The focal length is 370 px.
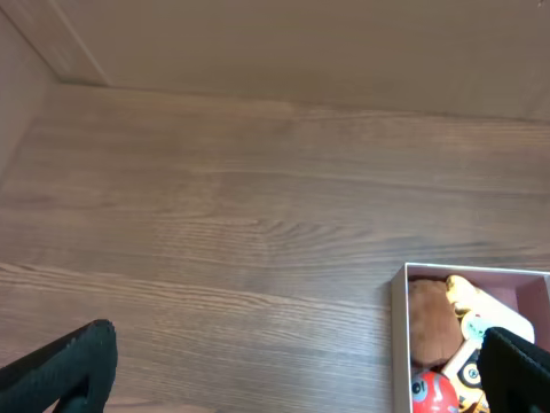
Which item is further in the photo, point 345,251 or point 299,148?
point 299,148

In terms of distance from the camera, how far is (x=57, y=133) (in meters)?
0.725

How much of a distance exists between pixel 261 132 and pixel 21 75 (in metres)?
0.448

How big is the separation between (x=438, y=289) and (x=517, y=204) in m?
0.254

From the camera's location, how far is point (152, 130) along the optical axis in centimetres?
71.4

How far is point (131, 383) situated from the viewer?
1.735ft

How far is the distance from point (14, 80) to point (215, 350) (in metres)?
0.595

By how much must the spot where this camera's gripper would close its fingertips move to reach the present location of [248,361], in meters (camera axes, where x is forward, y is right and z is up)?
(0.435, -0.044, -0.186)

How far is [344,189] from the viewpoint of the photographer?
0.635 meters

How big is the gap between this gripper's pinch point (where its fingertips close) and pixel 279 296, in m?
0.482

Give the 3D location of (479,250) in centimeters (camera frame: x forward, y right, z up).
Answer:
(57.2, 32.9, -7.1)

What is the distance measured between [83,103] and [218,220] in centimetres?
38.1

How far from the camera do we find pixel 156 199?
65.1 cm

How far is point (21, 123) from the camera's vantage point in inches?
28.36

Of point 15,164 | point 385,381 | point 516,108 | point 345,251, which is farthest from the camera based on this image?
point 15,164

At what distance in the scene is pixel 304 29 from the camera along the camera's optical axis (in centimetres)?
57.0

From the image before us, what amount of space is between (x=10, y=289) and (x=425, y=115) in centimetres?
76.1

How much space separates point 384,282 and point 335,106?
349mm

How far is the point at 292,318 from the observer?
55.1cm

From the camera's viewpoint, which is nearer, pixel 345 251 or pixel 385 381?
pixel 385 381

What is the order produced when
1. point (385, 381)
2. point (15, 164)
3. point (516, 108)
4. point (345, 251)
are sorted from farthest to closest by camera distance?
point (15, 164)
point (516, 108)
point (345, 251)
point (385, 381)

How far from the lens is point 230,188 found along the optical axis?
2.135 ft

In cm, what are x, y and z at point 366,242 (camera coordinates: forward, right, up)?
(59.2, 14.8, -5.8)

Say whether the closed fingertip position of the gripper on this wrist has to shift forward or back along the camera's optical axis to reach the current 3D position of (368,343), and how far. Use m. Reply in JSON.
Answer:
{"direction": "forward", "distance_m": 0.433}

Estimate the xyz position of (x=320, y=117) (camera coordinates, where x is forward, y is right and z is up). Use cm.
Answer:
(70.2, 8.7, 16.8)

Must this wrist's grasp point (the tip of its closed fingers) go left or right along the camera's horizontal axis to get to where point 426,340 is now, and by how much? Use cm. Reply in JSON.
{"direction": "right", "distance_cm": 18.4}
